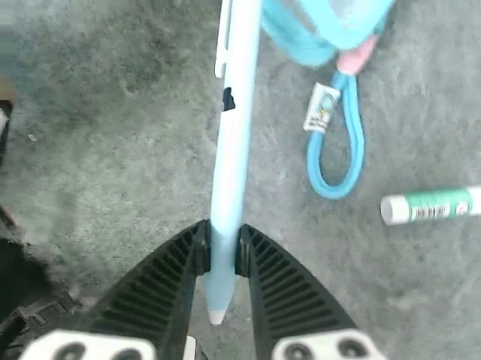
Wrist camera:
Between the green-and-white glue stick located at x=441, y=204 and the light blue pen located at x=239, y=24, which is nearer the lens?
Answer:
The light blue pen is the nearer one.
